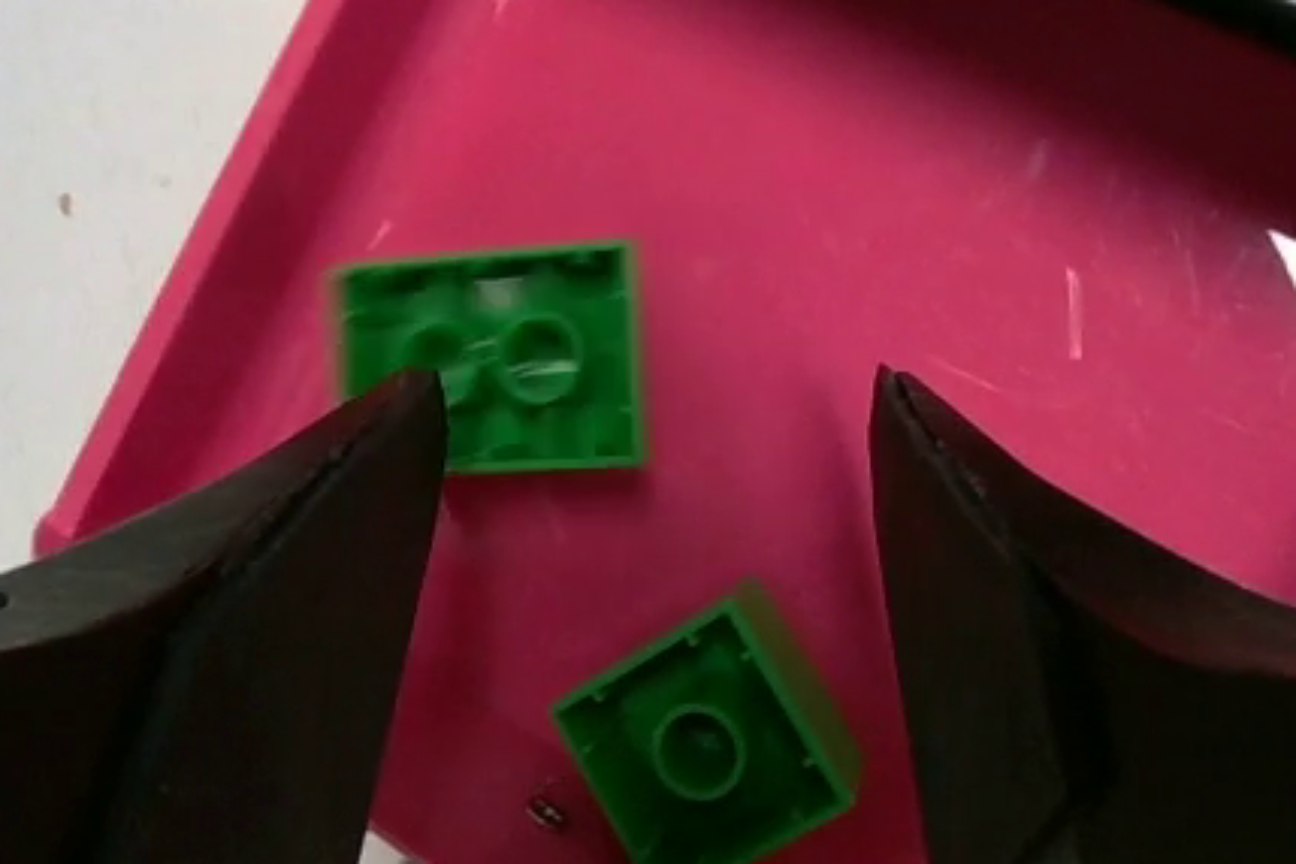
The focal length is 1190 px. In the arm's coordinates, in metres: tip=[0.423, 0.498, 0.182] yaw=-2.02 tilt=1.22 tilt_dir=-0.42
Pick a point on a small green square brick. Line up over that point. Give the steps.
Small green square brick: at (714, 747)
Spot straight below the gripper: (681, 454)
Gap right in the image ≈ 0.006 m
Gap up in the image ≈ -0.043 m
Image right, in the arm's axes = (cos(yaw), sin(yaw)) = (cos(-2.02), sin(-2.02)) = (-0.434, -0.901)
Image up, in the arm's axes = (-sin(yaw), cos(yaw)) = (0.901, -0.434)
Move = gap right × image right + gap up × image up = 0.006 × (-0.434, -0.901) + (-0.043) × (0.901, -0.434) = (-0.041, 0.013) m
New position = tip + move = (0.423, 0.498) + (-0.041, 0.013) = (0.382, 0.511) m
Distance to move = √((-0.041)² + 0.013²) = 0.043 m
Lined up to begin with (within 0.02 m)? 0.043 ≥ 0.02, so no
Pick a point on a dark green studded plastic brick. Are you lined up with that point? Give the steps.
Dark green studded plastic brick: at (527, 333)
Spot straight below the gripper: (681, 454)
Gap right in the image ≈ -0.021 m
Gap up in the image ≈ 0.014 m
Image right, in the arm's axes = (cos(yaw), sin(yaw)) = (cos(-2.02), sin(-2.02)) = (-0.434, -0.901)
Image up, in the arm's axes = (-sin(yaw), cos(yaw)) = (0.901, -0.434)
Move = gap right × image right + gap up × image up = -0.021 × (-0.434, -0.901) + 0.014 × (0.901, -0.434) = (0.022, 0.013) m
New position = tip + move = (0.423, 0.498) + (0.022, 0.013) = (0.445, 0.511) m
Distance to move = √(0.022² + 0.013²) = 0.026 m
Lined up (within 0.02 m)? 0.026 ≥ 0.02, so no
